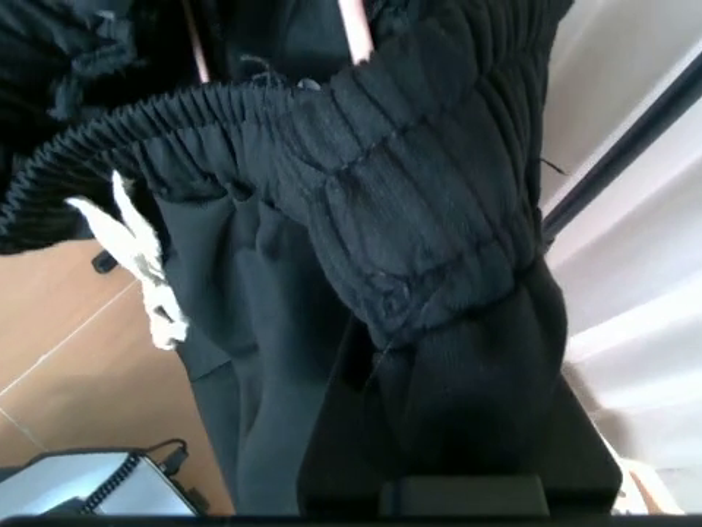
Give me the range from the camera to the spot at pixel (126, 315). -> 117 cm
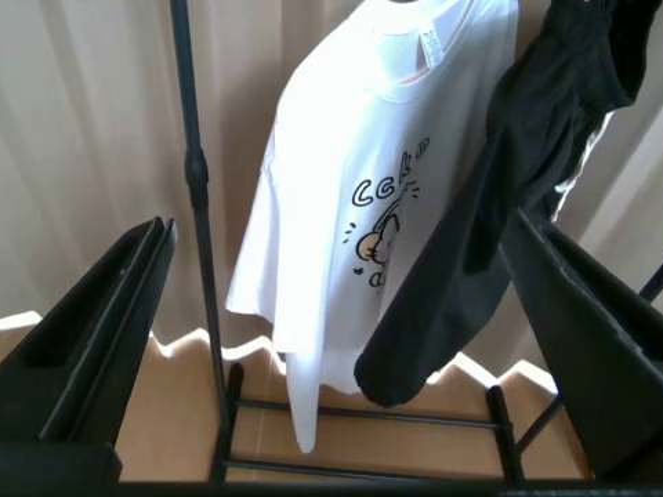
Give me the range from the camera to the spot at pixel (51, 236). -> 83 cm
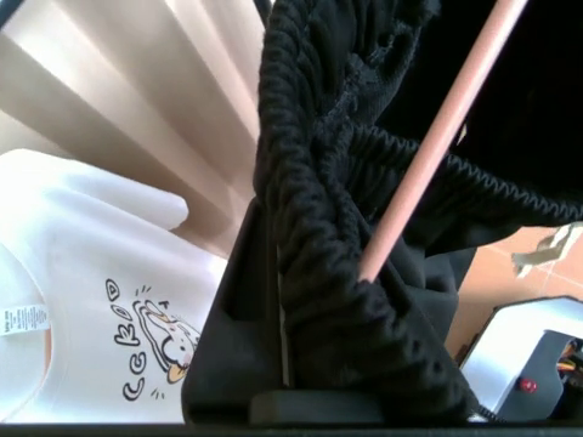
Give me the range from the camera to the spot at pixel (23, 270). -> 38 cm
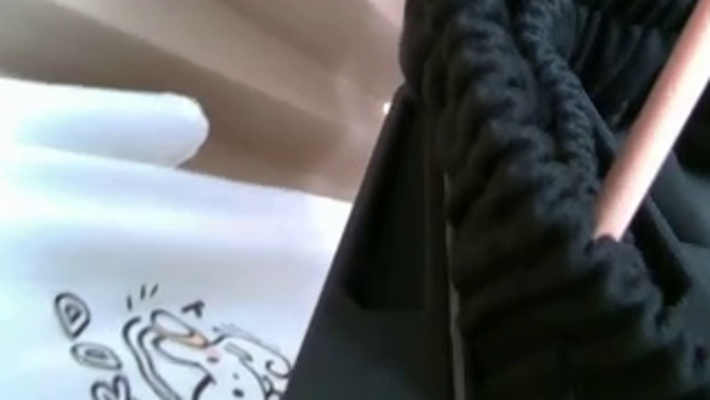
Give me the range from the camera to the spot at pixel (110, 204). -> 59 cm
